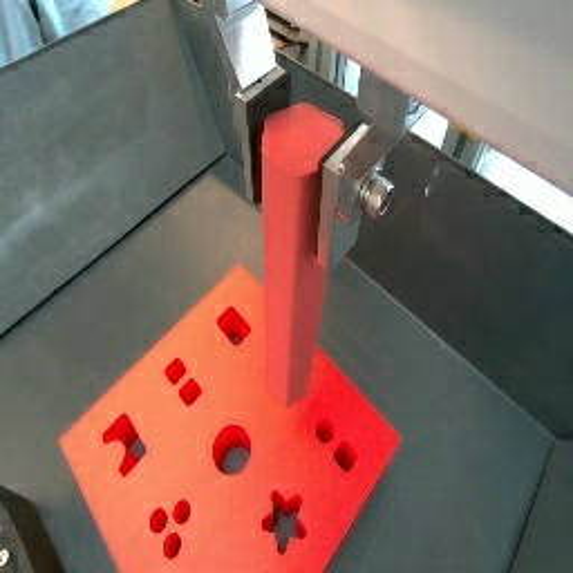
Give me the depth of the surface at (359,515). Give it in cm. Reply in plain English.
The camera depth at the surface at (359,515) is 34.1cm.
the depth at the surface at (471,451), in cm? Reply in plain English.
The surface at (471,451) appears at a camera distance of 37.0cm.
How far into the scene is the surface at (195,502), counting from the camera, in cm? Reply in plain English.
The camera is separated from the surface at (195,502) by 30.3cm.
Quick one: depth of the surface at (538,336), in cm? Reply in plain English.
From where the picture was taken, the surface at (538,336) is about 33.6cm away.
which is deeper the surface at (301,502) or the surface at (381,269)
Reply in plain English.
Between the surface at (301,502) and the surface at (381,269), the object deeper in the scene is the surface at (381,269).
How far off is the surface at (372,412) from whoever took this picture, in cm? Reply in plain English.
In camera coordinates, the surface at (372,412) has a depth of 33.9cm.
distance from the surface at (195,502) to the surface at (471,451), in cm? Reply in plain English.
The surface at (195,502) and the surface at (471,451) are 28.6cm apart.
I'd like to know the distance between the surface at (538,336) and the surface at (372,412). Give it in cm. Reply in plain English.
The 3D distance between the surface at (538,336) and the surface at (372,412) comes to 17.1cm.
